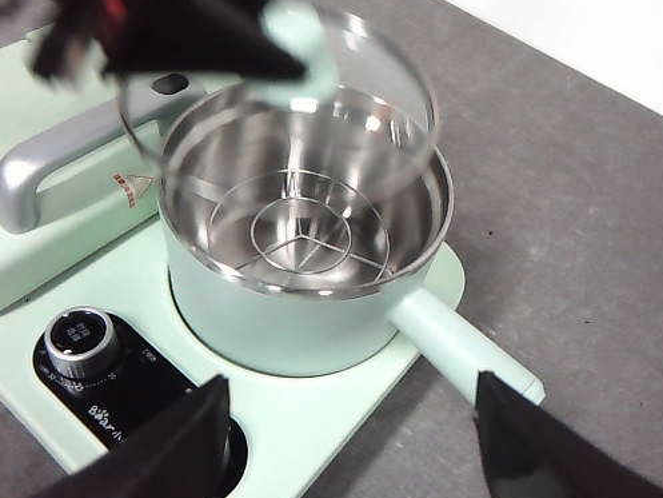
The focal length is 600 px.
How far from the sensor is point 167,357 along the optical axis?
1.106 feet

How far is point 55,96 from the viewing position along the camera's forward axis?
0.407 meters

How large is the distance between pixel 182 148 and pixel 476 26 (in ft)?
1.639

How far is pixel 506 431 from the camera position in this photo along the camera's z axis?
99mm

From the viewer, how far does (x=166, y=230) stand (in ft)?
0.993

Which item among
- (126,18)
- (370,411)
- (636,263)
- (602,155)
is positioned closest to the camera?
(126,18)

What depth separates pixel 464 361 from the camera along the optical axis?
0.289 m

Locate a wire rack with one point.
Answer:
[295, 235]

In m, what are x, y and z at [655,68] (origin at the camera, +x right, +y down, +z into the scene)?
(0.342, -0.191, 0.628)

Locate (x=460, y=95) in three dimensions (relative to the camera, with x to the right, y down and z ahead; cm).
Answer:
(13.4, -15.9, 62.0)

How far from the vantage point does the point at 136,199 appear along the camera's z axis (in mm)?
371

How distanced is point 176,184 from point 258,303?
8.3 cm

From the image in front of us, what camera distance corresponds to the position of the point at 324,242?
36.0 centimetres

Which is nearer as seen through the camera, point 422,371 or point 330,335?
point 330,335

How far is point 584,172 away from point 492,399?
52.1 centimetres

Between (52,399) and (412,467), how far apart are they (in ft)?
0.688

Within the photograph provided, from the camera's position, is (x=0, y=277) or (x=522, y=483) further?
(x=0, y=277)

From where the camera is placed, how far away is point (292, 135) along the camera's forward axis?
364mm
